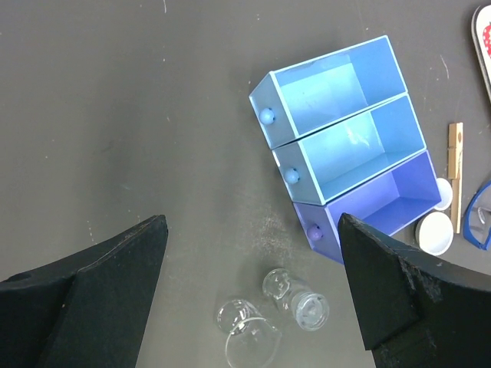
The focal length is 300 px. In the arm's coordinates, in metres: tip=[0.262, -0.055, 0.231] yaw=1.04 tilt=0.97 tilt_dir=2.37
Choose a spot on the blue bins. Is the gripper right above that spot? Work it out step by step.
Blue bins: pixel (345, 153)
Where the gripper would land: (192, 210)
Gap right in the image ≈ 0.209 m
Gap up in the image ≈ 0.078 m
Image right, in the arm's axes = (cos(yaw), sin(yaw)) = (cos(1.04), sin(1.04)) = (0.506, 0.862)
Image up, in the arm's axes = (-sin(yaw), cos(yaw)) = (-0.862, 0.506)
Move = gap right · image right + gap up · image up = 0.209 · (0.506, 0.862) + 0.078 · (-0.862, 0.506) = (0.039, 0.220) m
New position = tip + move = (0.262, -0.055) + (0.039, 0.220) = (0.301, 0.165) m
Length of the move = √(0.039² + 0.220²) = 0.223 m
Lined up (within 0.02 m)? 0.223 ≥ 0.02, so no
